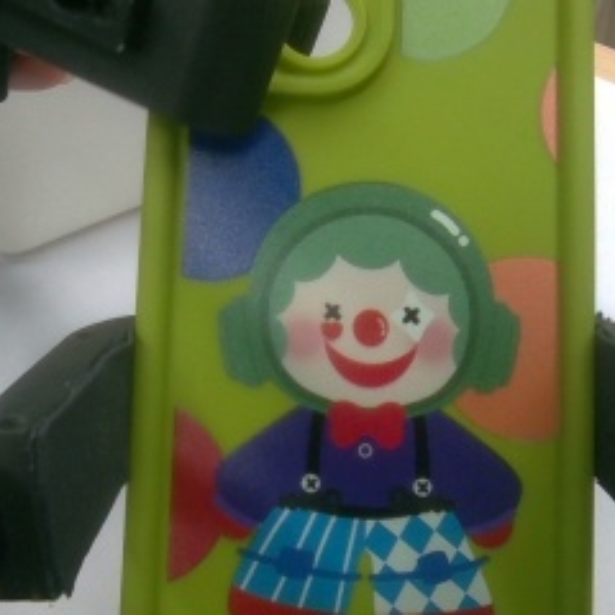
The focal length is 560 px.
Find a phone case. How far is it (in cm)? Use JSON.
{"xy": [362, 480], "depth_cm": 8.1}
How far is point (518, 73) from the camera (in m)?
0.083
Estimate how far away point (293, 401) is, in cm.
8.1
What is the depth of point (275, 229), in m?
0.082
